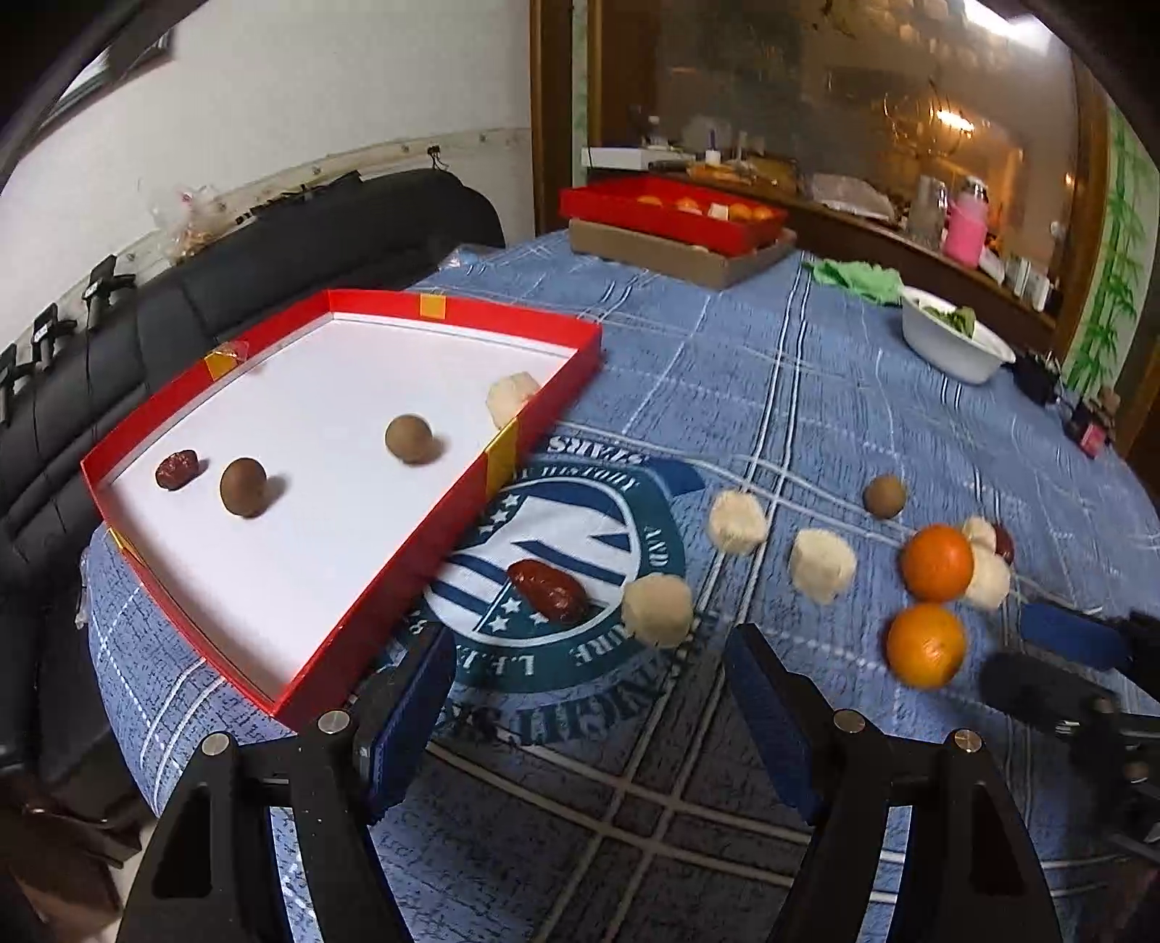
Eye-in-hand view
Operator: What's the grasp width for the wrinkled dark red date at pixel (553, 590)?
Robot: I'd estimate 0.015 m.
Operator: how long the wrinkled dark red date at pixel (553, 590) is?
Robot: Around 0.032 m, longest side.
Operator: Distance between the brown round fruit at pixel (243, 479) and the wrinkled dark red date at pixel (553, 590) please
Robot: ~0.147 m
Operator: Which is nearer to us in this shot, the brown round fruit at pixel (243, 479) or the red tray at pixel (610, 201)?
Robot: The brown round fruit is nearer the lens.
